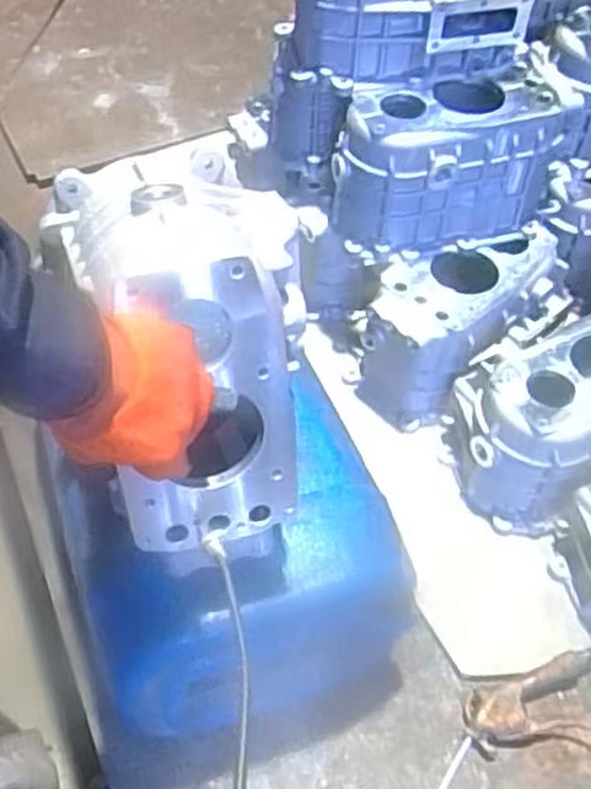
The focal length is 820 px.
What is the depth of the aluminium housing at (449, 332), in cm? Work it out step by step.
Endpoints: (539, 226), (373, 410)
True size ≈ 30.5 cm
Size in pixels = √((539 − 373)² + (410 − 226)²) = 248 px
Depth = focal length × true size / size in pixels = 820 × 30.5 / 248 = 100.8 cm
